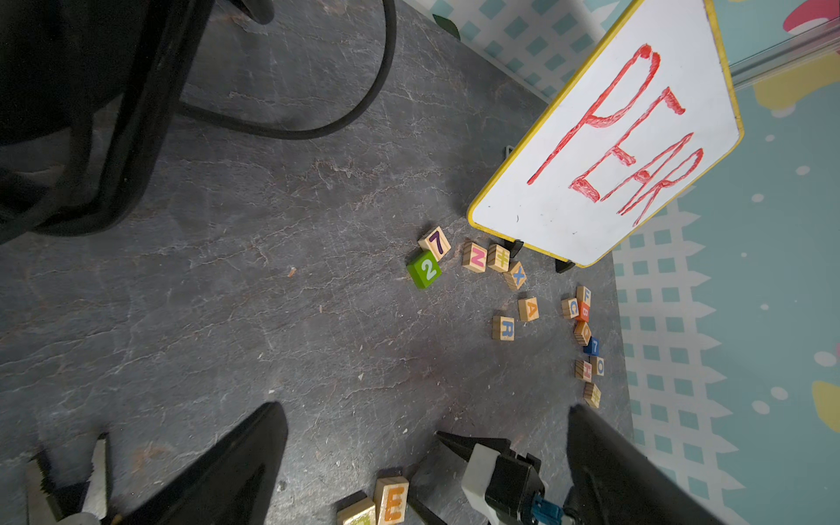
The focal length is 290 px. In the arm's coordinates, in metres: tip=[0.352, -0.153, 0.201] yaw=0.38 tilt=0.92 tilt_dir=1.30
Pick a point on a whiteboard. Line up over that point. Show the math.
Whiteboard: at (605, 150)
Where the gripper would land: (280, 362)
Gap right in the picture ≈ 0.302 m
Gap up in the picture ≈ 0.216 m
Picture right, in the arm's axes = (cos(yaw), sin(yaw)) = (cos(0.38), sin(0.38)) = (0.929, 0.371)
Picture up, in the arm's axes = (-sin(yaw), cos(yaw)) = (-0.371, 0.929)
Move = gap right * picture right + gap up * picture up = 0.302 * (0.929, 0.371) + 0.216 * (-0.371, 0.929) = (0.200, 0.313) m
Target = tip + move = (0.352, -0.153) + (0.200, 0.313) = (0.552, 0.160) m
Distance to move = sqrt(0.200^2 + 0.313^2) = 0.371 m
Already lined up (within 0.02 m)? 0.371 >= 0.02, so no
